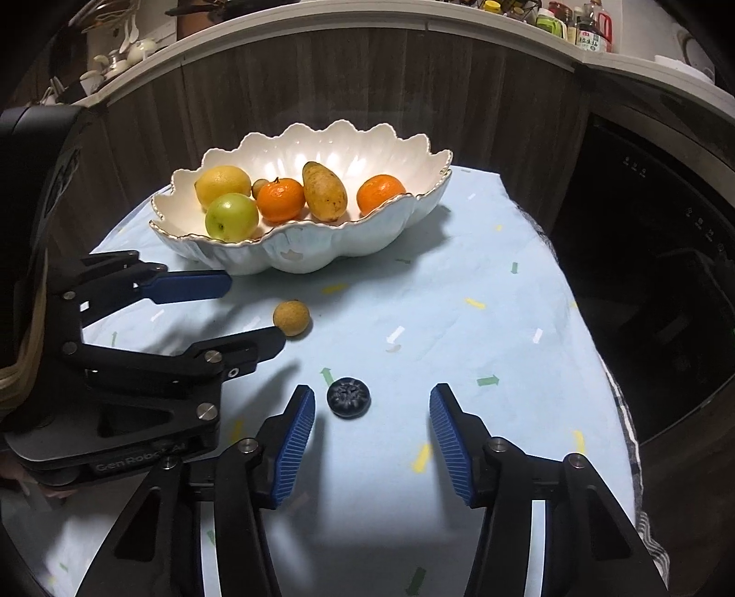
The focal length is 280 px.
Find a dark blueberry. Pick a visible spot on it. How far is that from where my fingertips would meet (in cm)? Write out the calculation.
Where the fingertips would meet: at (374, 395), depth ≈ 12.9 cm
Dark blueberry: at (348, 397), depth ≈ 13.5 cm
Ahead = object depth − fingertip depth = 13.5 − 12.9 = 0.6 cm
Right of the fingertips ≈ -1.3 cm
Down from the fingertips ≈ 0.3 cm
Total distance = √(ahead² + right² + down²) = √(0.6² + (-1.3)² + 0.3²) = 1.5 cm
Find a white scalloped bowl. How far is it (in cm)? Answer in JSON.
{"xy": [302, 245], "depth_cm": 15.0}
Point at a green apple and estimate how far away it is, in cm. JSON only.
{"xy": [230, 220], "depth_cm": 19.8}
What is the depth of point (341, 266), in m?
0.209
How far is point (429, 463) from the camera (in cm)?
12.2
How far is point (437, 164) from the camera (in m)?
0.229
